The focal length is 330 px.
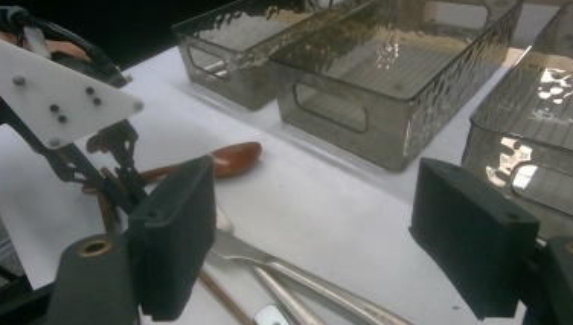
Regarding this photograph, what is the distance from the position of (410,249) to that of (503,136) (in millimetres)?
97

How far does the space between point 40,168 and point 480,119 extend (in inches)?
17.17

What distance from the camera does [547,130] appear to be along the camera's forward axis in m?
0.31

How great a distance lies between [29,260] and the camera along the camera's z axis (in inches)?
10.89

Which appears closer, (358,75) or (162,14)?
(358,75)

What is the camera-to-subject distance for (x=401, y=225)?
255mm

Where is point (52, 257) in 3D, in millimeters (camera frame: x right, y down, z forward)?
(-196, 79, 275)

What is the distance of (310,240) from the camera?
0.26m

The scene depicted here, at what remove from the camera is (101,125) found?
202 mm

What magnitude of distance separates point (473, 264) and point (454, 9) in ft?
1.46

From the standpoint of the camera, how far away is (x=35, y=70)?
17.4 cm

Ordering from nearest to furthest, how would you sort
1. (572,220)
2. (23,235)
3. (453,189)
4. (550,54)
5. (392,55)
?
(453,189)
(572,220)
(23,235)
(550,54)
(392,55)

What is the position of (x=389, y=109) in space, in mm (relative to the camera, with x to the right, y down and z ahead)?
(79, -41, 253)

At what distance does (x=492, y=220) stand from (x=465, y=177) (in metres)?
0.02

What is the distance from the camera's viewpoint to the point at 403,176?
291mm

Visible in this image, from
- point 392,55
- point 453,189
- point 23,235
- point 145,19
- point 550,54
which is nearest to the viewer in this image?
point 453,189

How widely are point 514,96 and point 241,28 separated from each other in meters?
0.38

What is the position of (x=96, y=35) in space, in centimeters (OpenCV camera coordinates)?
(-30.8, -20.5, 52.8)

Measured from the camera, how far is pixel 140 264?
0.06 meters

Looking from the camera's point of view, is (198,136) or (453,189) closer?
(453,189)

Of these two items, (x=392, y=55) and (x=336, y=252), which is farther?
(x=392, y=55)

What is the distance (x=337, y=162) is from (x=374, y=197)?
0.05 meters

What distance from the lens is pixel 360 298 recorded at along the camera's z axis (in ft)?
0.69
